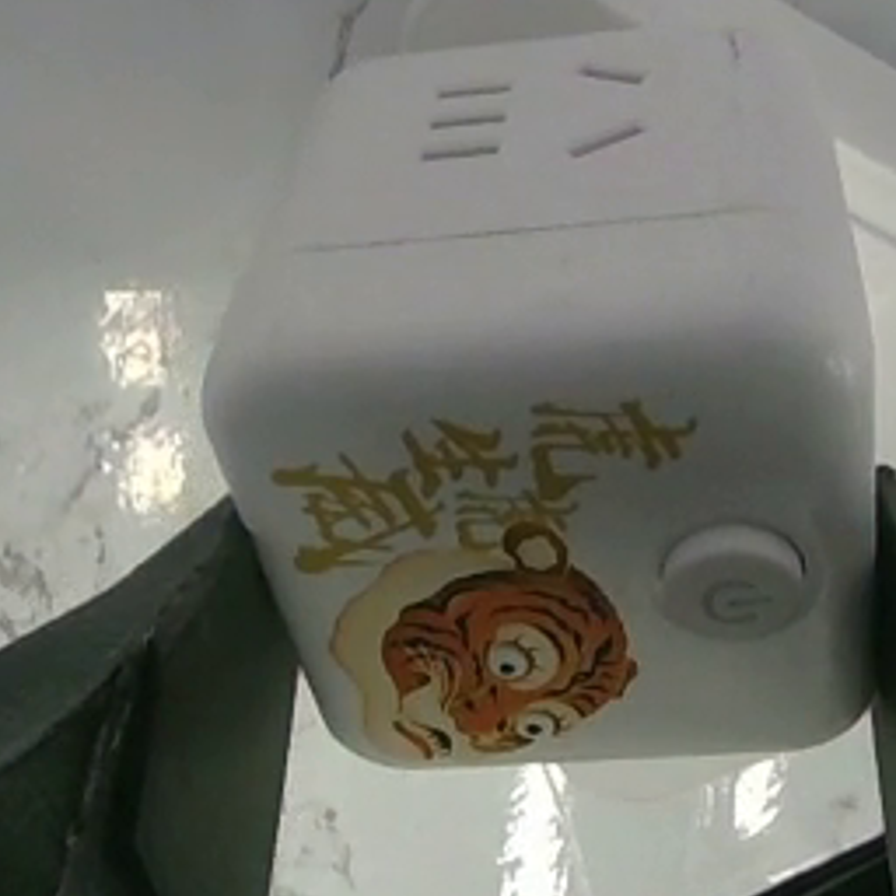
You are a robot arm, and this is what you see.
> The white plastic socket cube at pixel (x=547, y=365) — how wide is it in reality?
approx. 0.054 m
> If I'm looking through this camera, how far away is the white plastic socket cube at pixel (x=547, y=365)?
approx. 0.109 m
